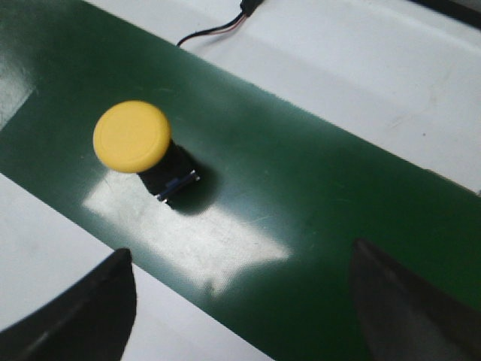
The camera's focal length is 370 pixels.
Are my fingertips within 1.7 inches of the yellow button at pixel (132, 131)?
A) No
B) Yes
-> A) No
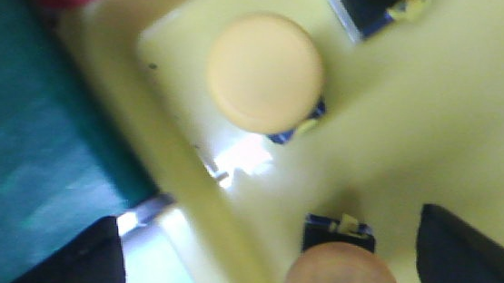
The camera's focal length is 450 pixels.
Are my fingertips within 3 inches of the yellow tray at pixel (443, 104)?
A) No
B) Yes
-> A) No
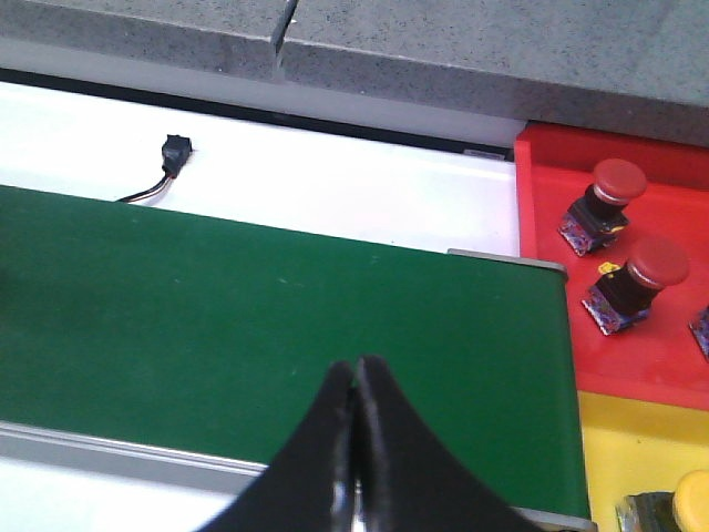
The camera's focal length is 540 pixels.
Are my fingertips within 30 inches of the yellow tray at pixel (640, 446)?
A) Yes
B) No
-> A) Yes
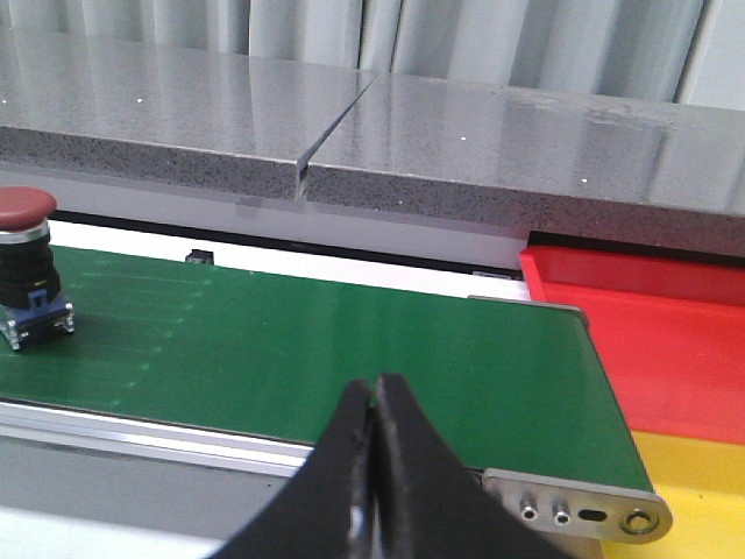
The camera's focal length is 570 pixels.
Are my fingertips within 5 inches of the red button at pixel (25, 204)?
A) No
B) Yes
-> A) No
